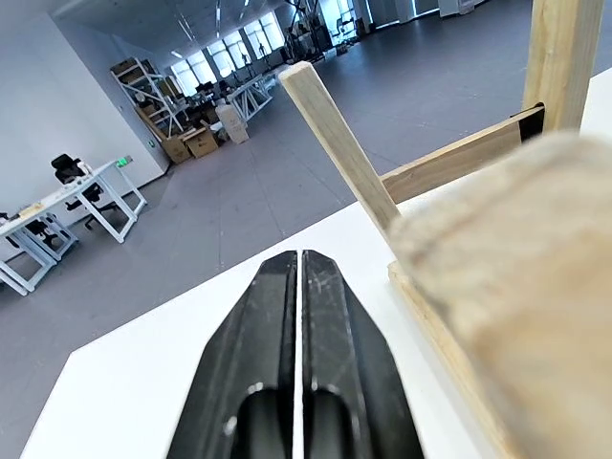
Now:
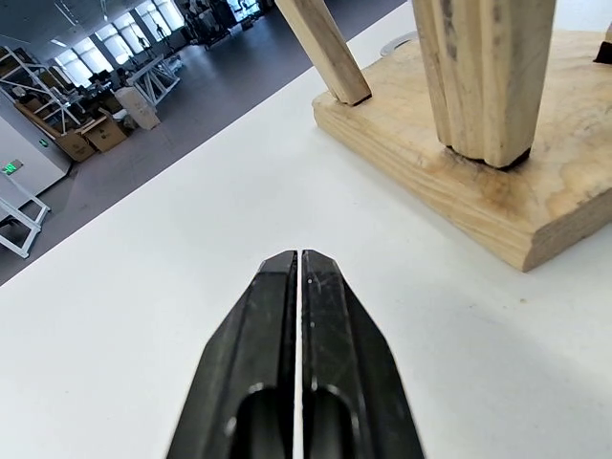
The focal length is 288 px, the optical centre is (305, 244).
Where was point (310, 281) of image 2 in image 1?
on the gripper
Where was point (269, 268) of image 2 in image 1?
on the gripper
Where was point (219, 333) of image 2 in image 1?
on the gripper
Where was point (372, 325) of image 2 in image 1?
on the gripper
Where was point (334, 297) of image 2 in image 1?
on the gripper
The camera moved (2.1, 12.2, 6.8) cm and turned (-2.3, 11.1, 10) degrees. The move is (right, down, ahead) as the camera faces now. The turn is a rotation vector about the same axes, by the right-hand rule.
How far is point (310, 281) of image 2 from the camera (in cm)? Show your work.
Same point in image 1: it moves with the camera, so can't triangulate
Depth ≈ 7.2 cm
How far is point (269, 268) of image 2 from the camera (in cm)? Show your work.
Same point in image 1: it moves with the camera, so can't triangulate
Depth ≈ 7.7 cm
